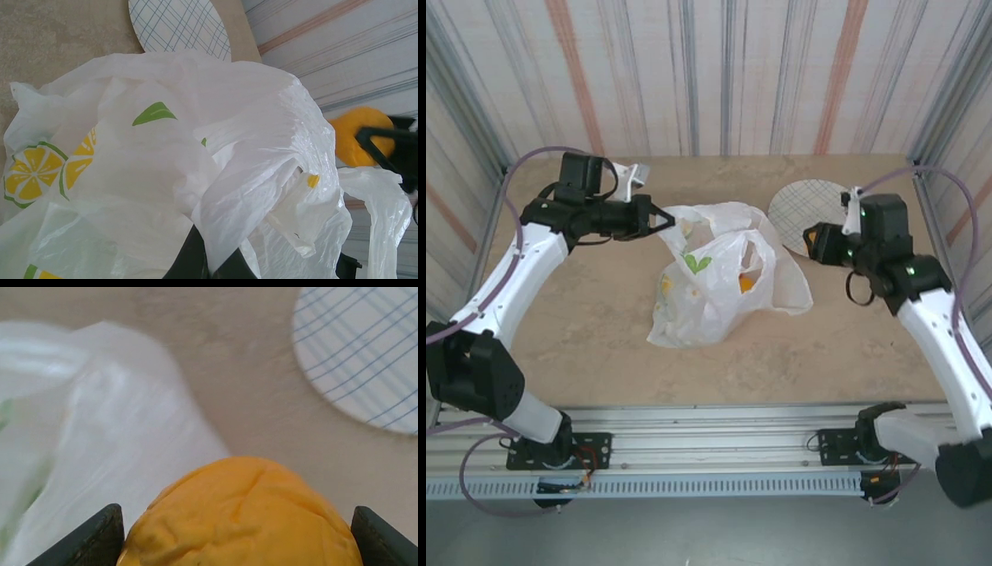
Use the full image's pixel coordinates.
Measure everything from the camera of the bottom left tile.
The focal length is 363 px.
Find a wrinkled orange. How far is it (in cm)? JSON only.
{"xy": [240, 548], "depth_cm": 7.4}
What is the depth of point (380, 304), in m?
0.374
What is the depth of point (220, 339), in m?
0.442
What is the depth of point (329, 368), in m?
0.366
